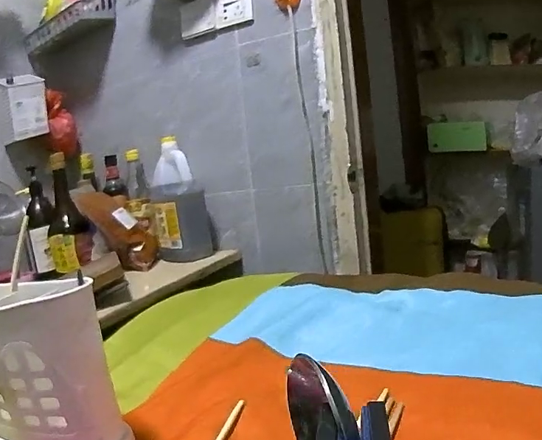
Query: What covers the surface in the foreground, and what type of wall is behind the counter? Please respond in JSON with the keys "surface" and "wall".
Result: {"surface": "multicoloured cloth", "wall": "grey tiles"}
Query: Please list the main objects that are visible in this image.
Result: The image shows a white perforated container, a shiny metal utensil, wooden sticks, several bottles, a large plastic jug, a brown packet, a green box and a multicoloured cloth.
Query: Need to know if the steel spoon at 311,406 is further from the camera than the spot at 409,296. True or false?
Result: false
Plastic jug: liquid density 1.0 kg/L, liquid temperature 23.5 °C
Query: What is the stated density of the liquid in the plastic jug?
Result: 1.0 kg/L
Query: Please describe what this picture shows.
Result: The picture shows an indoor area with a brightly coloured cloth and utensils in the foreground, a counter holding bottles against a grey tiled wall, and a doorway leading to cluttered shelves.
